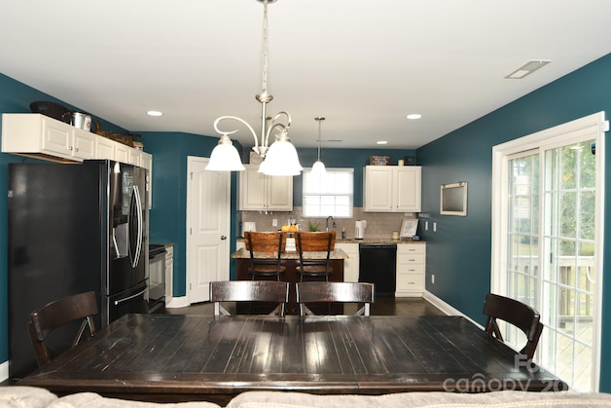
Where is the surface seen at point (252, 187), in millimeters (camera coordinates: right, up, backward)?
(-884, 276, -6464)

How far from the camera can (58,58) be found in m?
2.68

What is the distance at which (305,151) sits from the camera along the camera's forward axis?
6984mm

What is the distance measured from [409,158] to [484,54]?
14.1 feet

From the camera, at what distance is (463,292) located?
4815mm

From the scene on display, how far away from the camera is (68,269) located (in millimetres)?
3071

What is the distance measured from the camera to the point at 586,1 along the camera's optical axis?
1866mm

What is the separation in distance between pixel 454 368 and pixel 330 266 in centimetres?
265

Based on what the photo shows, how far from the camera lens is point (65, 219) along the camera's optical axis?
3061 mm

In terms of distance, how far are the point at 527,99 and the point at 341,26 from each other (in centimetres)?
216

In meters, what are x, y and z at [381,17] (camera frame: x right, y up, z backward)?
(0.40, 0.99, -2.05)

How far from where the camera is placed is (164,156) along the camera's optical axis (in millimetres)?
5428

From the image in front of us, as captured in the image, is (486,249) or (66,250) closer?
(66,250)

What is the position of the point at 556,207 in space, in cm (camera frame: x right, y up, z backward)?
(204, -3, -316)

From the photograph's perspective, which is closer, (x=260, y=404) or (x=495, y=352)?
(x=260, y=404)

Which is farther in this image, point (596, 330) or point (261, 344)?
point (596, 330)

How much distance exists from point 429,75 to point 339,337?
2090 millimetres

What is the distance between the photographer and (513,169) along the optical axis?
390 cm

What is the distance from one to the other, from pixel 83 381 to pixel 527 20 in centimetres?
265

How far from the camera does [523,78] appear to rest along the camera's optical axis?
299 centimetres

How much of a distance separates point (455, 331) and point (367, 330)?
465 mm

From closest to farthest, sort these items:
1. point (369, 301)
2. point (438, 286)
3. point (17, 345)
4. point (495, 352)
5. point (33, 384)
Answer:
point (33, 384) → point (495, 352) → point (369, 301) → point (17, 345) → point (438, 286)

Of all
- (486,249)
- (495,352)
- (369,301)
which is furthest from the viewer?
(486,249)
